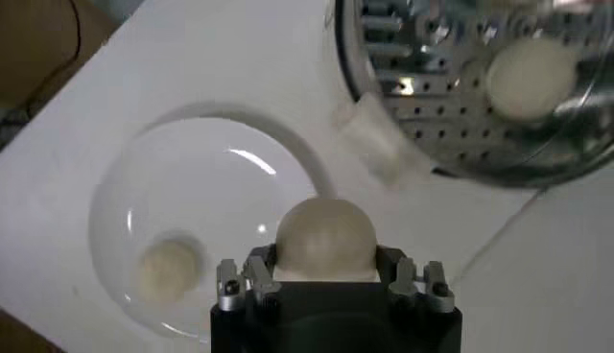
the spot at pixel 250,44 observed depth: 43 cm.
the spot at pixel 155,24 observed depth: 41 cm.
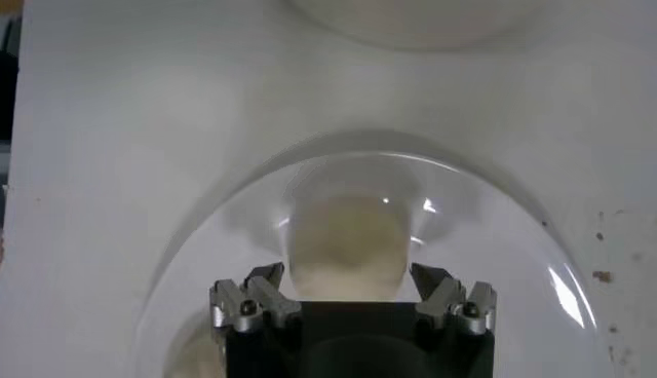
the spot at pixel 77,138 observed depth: 25 cm.
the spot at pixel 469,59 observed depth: 26 cm.
